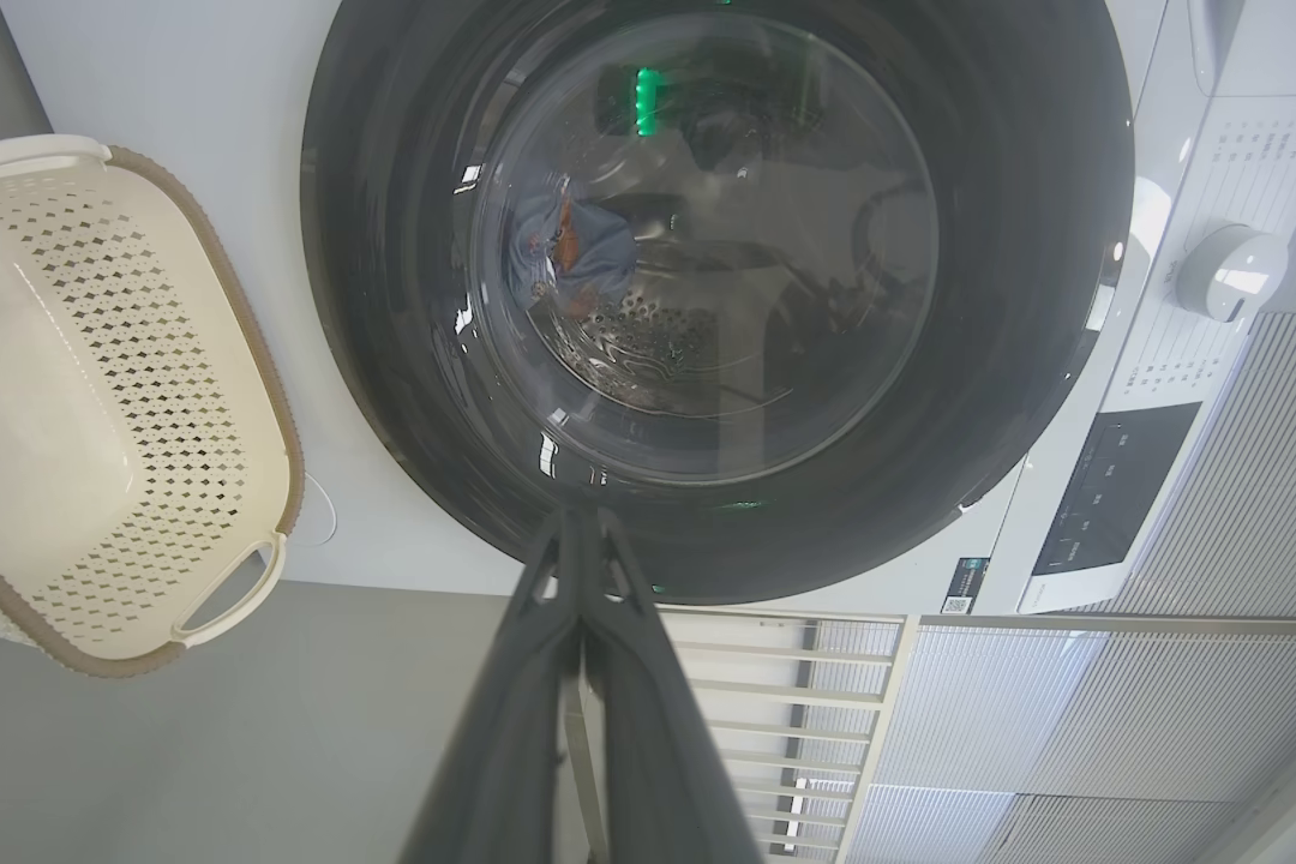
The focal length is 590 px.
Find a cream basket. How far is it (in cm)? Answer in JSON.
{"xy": [45, 383], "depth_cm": 41.0}
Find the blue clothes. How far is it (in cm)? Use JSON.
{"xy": [568, 251], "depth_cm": 39.7}
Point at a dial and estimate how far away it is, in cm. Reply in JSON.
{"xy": [1229, 271], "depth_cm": 29.6}
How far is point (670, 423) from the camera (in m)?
0.440
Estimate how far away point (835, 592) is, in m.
0.478
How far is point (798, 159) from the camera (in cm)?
33.6
